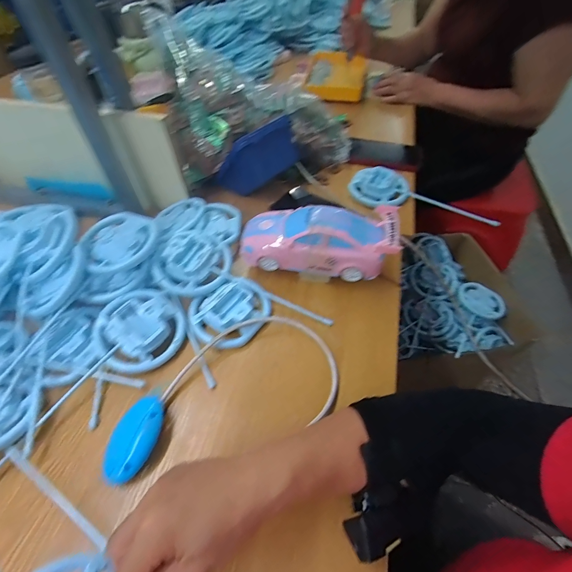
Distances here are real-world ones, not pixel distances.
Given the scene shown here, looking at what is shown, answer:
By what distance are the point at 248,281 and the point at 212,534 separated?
29.2 centimetres

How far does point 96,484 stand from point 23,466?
0.068 metres

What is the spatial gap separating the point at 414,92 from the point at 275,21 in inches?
19.76

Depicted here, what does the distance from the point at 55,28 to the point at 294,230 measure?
342 millimetres

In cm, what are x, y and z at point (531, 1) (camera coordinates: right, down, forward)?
(43.5, -50.5, 56.6)

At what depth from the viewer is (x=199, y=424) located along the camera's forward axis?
35.0 cm

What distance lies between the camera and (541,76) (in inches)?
23.16

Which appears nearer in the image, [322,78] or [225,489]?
[225,489]

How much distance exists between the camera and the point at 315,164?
2.027 feet

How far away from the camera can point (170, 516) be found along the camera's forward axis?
0.206 meters

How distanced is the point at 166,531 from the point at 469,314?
27.76 inches

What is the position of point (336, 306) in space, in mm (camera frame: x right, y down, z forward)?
(70, 28, 439)

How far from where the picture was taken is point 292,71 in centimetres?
98.9

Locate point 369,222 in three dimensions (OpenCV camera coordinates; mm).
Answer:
(115, -86, 437)

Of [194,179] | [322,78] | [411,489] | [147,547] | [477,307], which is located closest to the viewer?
[147,547]

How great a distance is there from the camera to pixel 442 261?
74.2 centimetres

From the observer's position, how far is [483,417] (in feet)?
0.965

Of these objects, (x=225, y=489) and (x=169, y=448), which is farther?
(x=169, y=448)

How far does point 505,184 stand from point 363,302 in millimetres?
600

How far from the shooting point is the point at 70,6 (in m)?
0.374

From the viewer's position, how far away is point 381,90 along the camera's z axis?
0.807 meters

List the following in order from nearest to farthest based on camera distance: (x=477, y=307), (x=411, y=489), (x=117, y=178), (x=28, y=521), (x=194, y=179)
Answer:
(x=411, y=489) < (x=28, y=521) < (x=117, y=178) < (x=194, y=179) < (x=477, y=307)

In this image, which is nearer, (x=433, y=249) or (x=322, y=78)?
(x=433, y=249)
